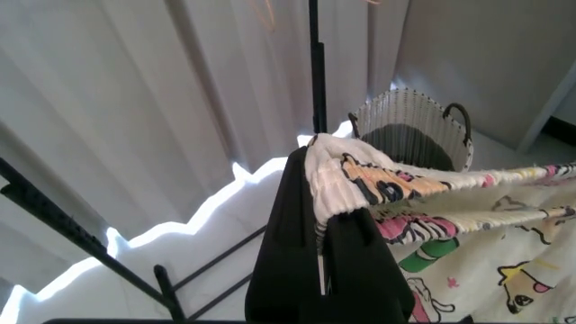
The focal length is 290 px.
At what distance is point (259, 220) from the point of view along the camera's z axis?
4.160 feet

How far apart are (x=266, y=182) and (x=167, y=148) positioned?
480 millimetres

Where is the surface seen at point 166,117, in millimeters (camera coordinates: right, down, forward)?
(-417, -162, 1028)

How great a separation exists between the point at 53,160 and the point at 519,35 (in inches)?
69.61

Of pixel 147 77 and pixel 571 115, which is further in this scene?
pixel 571 115

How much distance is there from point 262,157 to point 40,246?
909mm

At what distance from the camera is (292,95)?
1.323 metres

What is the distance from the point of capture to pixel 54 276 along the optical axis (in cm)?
114.0

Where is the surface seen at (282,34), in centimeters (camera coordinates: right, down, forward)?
(-1.2, -48.9, 110.9)

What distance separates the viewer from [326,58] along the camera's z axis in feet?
4.142

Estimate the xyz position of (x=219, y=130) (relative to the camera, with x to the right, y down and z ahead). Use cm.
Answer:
(-27.1, -13.7, 120.1)

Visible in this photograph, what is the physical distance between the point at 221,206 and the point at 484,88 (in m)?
1.342

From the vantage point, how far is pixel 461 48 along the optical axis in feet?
4.487

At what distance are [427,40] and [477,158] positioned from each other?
2.094ft

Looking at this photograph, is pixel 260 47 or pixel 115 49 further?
pixel 260 47

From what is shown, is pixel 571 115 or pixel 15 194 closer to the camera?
pixel 15 194

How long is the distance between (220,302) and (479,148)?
52.88 inches

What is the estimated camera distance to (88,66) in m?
0.811

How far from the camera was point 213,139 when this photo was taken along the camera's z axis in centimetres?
119.9

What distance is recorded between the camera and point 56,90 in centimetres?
80.6

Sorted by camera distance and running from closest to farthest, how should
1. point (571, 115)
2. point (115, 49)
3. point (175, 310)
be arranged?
point (115, 49), point (175, 310), point (571, 115)

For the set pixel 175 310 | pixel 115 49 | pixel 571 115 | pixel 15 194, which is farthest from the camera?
pixel 571 115

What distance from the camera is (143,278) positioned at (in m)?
1.144
